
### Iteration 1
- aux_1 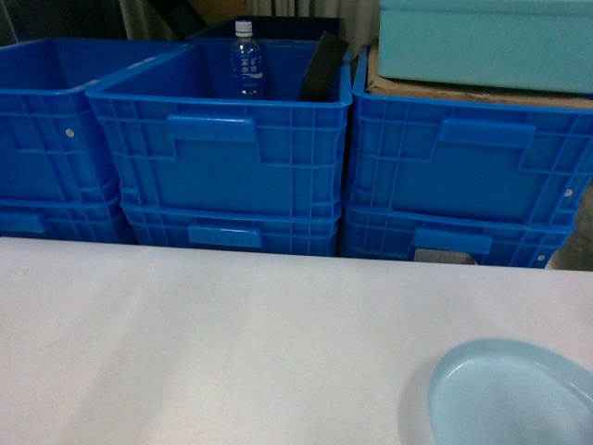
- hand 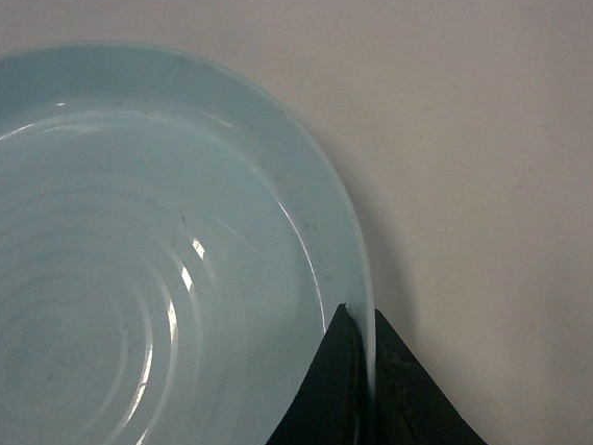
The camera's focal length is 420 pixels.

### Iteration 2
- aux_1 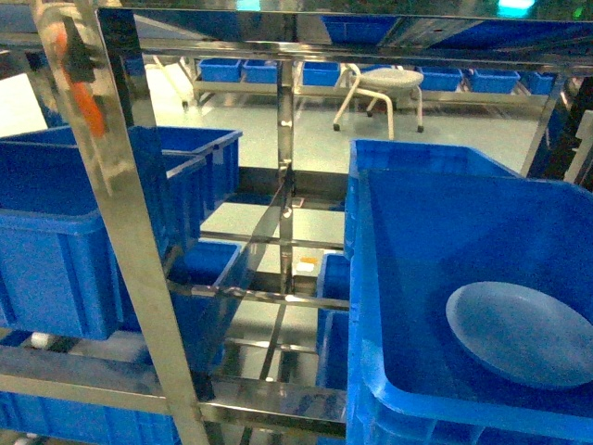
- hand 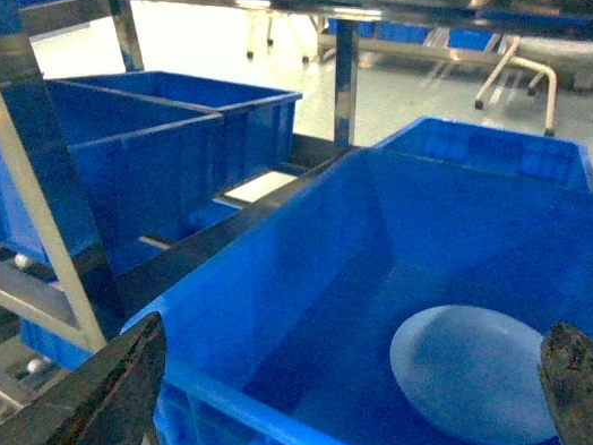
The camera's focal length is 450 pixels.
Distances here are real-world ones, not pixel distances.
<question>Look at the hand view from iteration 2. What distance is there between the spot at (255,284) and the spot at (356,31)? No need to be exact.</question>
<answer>71 cm</answer>
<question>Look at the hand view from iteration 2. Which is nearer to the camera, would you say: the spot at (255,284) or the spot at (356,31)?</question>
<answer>the spot at (255,284)</answer>
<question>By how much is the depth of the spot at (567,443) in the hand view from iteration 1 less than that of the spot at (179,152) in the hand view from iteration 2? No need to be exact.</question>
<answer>65 cm</answer>
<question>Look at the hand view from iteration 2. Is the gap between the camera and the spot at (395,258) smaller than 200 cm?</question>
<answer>yes</answer>
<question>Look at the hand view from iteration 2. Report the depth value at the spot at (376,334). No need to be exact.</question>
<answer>54 cm</answer>
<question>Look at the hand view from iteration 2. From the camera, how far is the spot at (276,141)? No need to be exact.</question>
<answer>111 cm</answer>
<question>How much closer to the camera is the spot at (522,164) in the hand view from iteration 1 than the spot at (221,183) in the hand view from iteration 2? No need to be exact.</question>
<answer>81 cm</answer>
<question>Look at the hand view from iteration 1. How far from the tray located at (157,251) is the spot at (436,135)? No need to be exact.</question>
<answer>9 cm</answer>
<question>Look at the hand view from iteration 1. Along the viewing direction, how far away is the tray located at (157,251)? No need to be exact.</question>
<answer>12 cm</answer>
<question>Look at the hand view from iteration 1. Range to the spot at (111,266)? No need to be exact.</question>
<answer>12 cm</answer>
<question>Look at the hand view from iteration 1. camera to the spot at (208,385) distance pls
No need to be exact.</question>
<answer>11 cm</answer>
